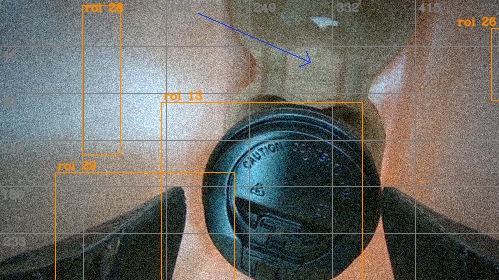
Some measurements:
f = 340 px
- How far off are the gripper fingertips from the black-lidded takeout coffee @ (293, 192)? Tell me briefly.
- It measures 0.005 m.
